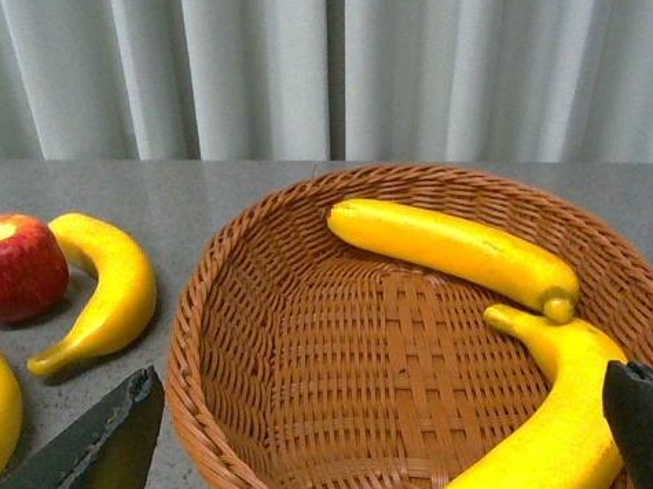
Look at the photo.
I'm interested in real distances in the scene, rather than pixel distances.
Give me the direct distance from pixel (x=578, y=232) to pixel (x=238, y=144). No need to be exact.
approx. 424 mm
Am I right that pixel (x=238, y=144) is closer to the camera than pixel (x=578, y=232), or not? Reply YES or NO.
NO
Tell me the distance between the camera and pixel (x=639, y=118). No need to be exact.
approx. 629 mm
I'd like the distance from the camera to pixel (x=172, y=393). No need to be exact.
approx. 233 mm
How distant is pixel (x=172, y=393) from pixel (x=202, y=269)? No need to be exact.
approx. 96 mm
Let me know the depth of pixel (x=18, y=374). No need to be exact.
approx. 331 mm
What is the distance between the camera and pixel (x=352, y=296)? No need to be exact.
approx. 383 mm
